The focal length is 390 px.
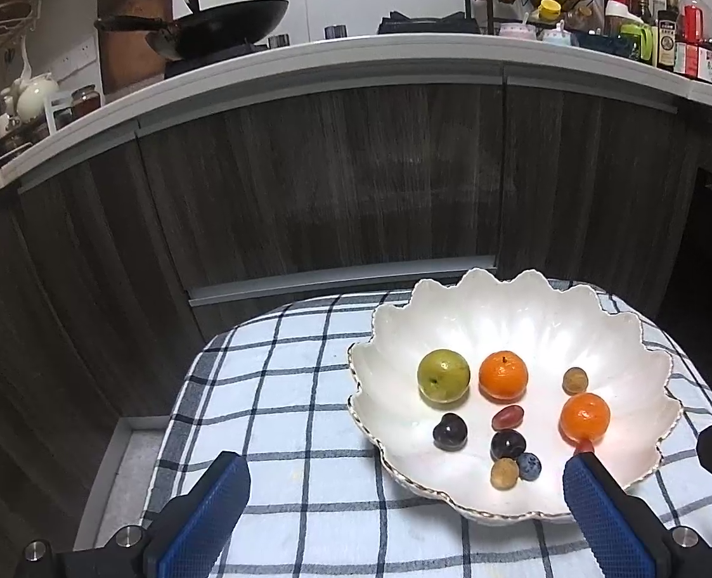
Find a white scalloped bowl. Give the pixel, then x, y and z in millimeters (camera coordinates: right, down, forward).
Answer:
[539, 320], at (196, 30, 386)

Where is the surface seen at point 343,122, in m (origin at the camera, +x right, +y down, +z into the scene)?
(-0.024, -0.256, 0.559)

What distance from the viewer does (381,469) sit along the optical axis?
0.973 ft

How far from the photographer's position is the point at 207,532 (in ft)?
0.253

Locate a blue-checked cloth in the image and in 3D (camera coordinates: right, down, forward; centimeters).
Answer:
[296,396], at (-6.1, 10.6, 37.8)

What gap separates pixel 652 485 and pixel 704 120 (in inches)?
26.23

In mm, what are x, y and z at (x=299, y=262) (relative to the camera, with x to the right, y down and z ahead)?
(-100, -49, 689)

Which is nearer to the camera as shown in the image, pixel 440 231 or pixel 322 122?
pixel 322 122

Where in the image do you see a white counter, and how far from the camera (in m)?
(346,50), 0.480 m

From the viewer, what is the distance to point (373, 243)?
669 millimetres

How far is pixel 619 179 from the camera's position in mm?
577

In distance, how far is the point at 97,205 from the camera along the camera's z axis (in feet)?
1.991

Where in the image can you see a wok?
[220, 25]

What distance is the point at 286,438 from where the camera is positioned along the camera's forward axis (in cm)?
33.4

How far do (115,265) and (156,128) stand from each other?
286 mm

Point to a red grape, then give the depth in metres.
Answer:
[506,419], 0.298 metres

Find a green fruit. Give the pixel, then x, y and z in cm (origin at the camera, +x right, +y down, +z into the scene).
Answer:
[442,375], at (7.4, 7.4, 32.2)

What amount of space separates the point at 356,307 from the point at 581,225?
1.509 ft

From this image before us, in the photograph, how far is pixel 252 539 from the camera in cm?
25.0

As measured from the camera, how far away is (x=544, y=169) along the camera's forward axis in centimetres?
58.3

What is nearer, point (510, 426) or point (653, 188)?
point (510, 426)

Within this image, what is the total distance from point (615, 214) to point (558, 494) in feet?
1.937
